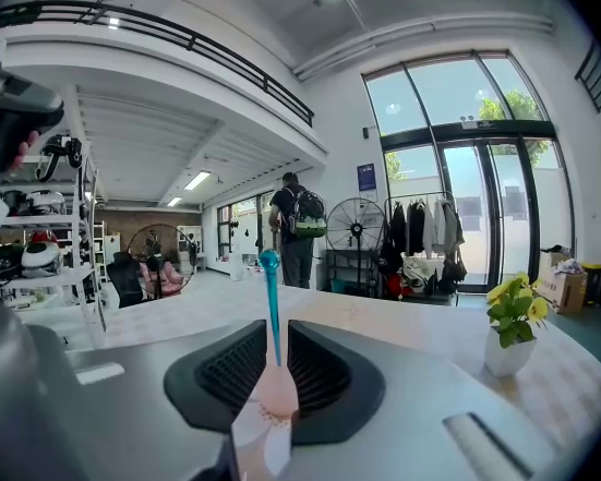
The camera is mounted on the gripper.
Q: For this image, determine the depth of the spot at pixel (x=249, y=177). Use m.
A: 3.96 m
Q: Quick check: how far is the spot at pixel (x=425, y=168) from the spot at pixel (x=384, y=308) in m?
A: 2.91 m
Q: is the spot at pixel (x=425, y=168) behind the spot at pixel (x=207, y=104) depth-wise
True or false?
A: true
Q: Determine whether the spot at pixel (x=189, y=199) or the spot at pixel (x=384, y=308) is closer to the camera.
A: the spot at pixel (x=384, y=308)
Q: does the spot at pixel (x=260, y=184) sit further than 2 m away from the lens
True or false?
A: true
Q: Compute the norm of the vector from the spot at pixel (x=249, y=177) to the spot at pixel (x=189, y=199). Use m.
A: 2.59 m
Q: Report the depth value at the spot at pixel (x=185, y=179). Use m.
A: 3.10 m
